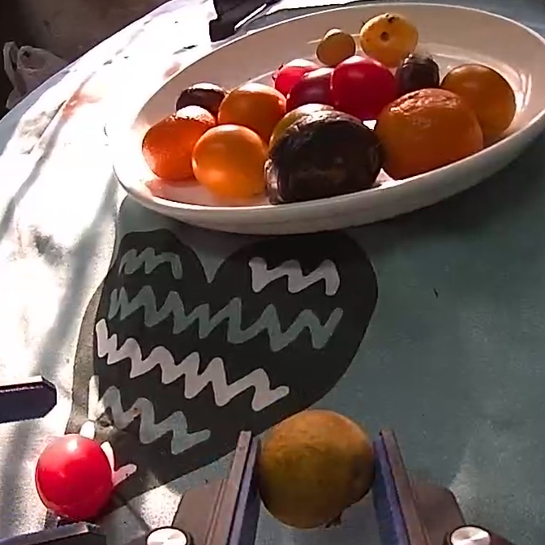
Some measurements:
(1) Moving the white oval plate at (455,35) away from the photo's centre by pushing: which side is the pusher on, right or left?
Solution: Left
(2) If you tore the picture into two strips with a vertical tear separating the red round fruit at (72,474) from the dark brown wrinkled fruit at (328,156), which strip would the dark brown wrinkled fruit at (328,156) be on, the left or right strip?
Solution: Right
(3) Cutting a taut straight cable from the camera to each object, which object, the red round fruit at (72,474) or the red tomato at (315,86), gets the shorter cable?
Solution: The red round fruit
(4) From the camera's angle, does the red round fruit at (72,474) head right if it's pushed at the dark brown wrinkled fruit at (328,156)?
Solution: Yes
